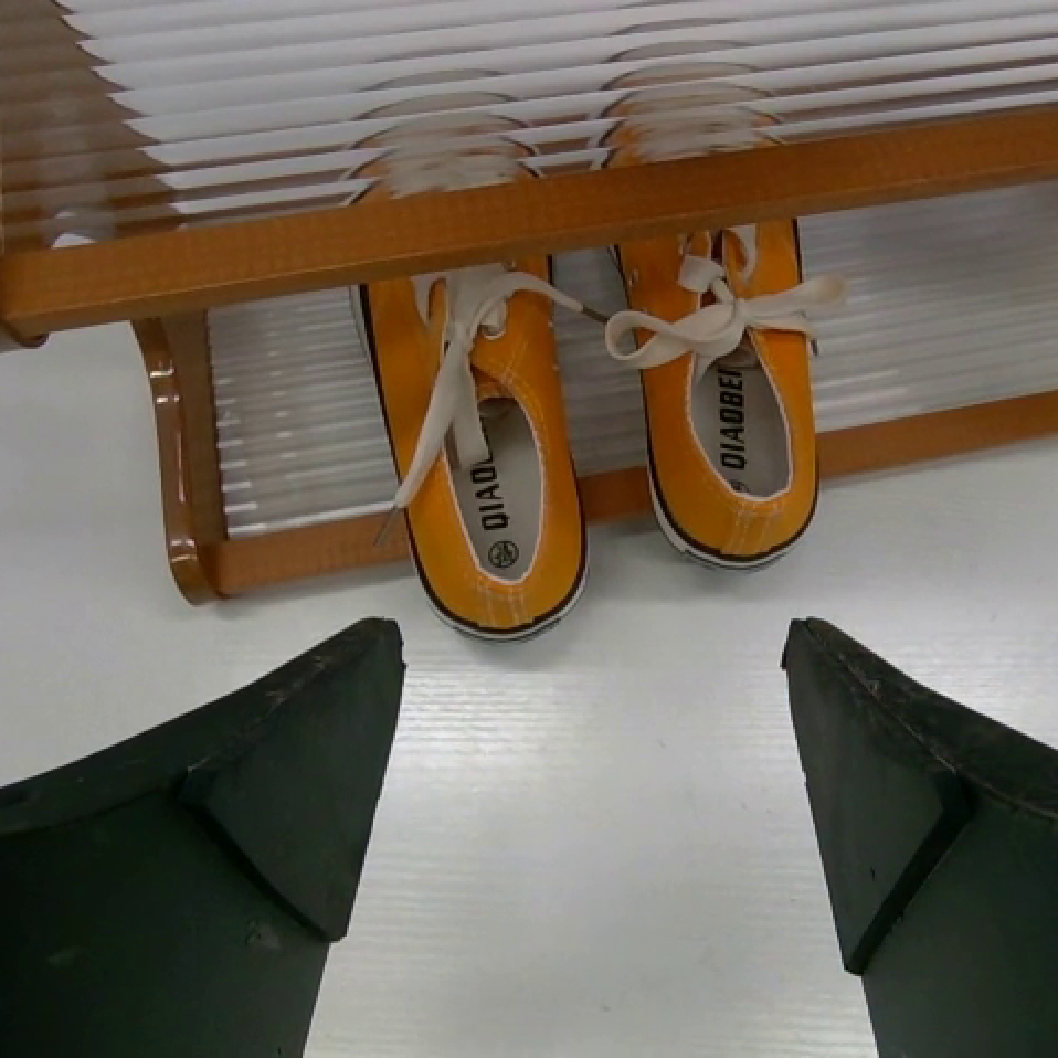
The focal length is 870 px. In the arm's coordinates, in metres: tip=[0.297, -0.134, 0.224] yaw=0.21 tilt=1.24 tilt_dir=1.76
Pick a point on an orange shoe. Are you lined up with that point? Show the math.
Orange shoe: at (460, 341)
Where the gripper would land if lowered straight down: (572, 758)
Gap right in the image ≈ -0.043 m
Gap up in the image ≈ 0.132 m
Image right, in the arm's axes = (cos(yaw), sin(yaw)) = (cos(0.21), sin(0.21)) = (0.978, 0.208)
Image up, in the arm's axes = (-sin(yaw), cos(yaw)) = (-0.208, 0.978)
Move = gap right × image right + gap up × image up = -0.043 × (0.978, 0.208) + 0.132 × (-0.208, 0.978) = (-0.070, 0.120) m
New position = tip + move = (0.297, -0.134) + (-0.070, 0.120) = (0.227, -0.014) m
Length of the move = √((-0.070)² + 0.120²) = 0.139 m
Lined up (within 0.02 m)? 0.139 ≥ 0.02, so no
